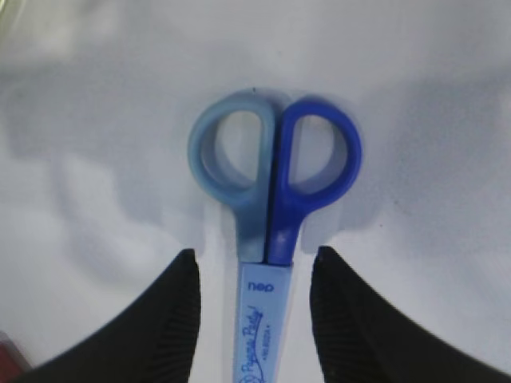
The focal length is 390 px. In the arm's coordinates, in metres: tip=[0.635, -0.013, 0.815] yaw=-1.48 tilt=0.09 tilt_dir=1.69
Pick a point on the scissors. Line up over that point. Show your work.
Scissors: at (270, 211)
Going straight down, the gripper lands at: (255, 243)
Error right in the picture ~ 0.005 m
Error up in the picture ~ 0.010 m
Picture right, in the arm's axes = (cos(yaw), sin(yaw)) = (cos(-1.48), sin(-1.48)) = (0.091, -0.996)
Picture up, in the arm's axes = (-sin(yaw), cos(yaw)) = (0.996, 0.091)
Move = error right * picture right + error up * picture up = 0.005 * (0.091, -0.996) + 0.010 * (0.996, 0.091) = (0.010, -0.004) m
New position = tip + move = (0.635, -0.013) + (0.010, -0.004) = (0.645, -0.017) m
Distance to move = sqrt(0.010**2 + (-0.004)**2) = 0.011 m
Already lined up (within 0.02 m)? 0.011 < 0.02, so yes
